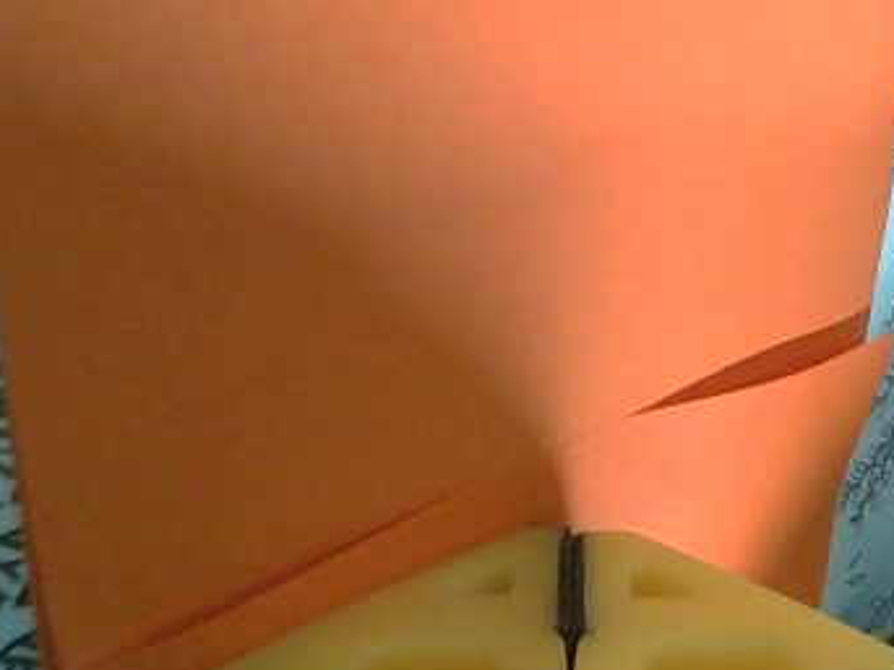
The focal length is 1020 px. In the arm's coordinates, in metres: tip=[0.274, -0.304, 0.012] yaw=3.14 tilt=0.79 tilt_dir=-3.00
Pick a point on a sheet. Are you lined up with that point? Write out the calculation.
Sheet: pixel (436, 27)
Spot straight below the gripper: (550, 571)
Offset right in the image ≈ -0.011 m
Offset up in the image ≈ 0.053 m
Image right, in the arm's axes = (cos(yaw), sin(yaw)) = (cos(3.14), sin(3.14)) = (-1.000, 0.002)
Image up, in the arm's axes = (-sin(yaw), cos(yaw)) = (-0.002, -1.000)
Move = offset right * image right + offset up * image up = -0.011 * (-1.000, 0.002) + 0.053 * (-0.002, -1.000) = (0.011, -0.053) m
Goal = tip + move = (0.274, -0.304) + (0.011, -0.053) = (0.285, -0.357) m
Length of the move = sqrt(0.011^2 + (-0.053)^2) = 0.054 m
Lined up (within 0.02 m)? 0.054 >= 0.02, so no
